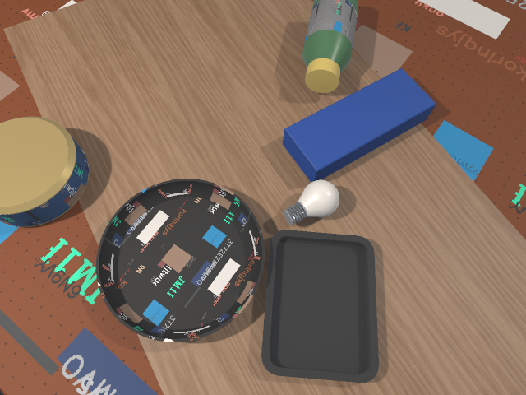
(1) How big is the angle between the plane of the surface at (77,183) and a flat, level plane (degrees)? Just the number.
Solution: 90
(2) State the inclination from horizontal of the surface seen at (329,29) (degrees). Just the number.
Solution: 7
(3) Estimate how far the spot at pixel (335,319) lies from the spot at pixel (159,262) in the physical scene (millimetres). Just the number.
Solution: 138
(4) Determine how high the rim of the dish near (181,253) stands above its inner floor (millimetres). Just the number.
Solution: 15
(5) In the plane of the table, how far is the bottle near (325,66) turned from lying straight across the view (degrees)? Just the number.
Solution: 78
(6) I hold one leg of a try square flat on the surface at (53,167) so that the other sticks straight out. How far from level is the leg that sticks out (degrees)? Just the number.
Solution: 90
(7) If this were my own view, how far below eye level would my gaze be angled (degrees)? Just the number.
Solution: 66
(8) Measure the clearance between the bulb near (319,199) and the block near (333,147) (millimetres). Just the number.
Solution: 4
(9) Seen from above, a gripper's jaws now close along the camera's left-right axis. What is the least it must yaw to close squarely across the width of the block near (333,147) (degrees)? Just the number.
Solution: 55
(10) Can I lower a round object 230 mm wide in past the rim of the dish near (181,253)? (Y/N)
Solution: N
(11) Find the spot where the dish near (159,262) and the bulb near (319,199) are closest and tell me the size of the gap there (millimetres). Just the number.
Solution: 23
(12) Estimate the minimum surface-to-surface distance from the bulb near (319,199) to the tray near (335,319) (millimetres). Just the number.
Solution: 4
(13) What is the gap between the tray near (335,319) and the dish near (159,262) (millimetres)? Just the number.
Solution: 5
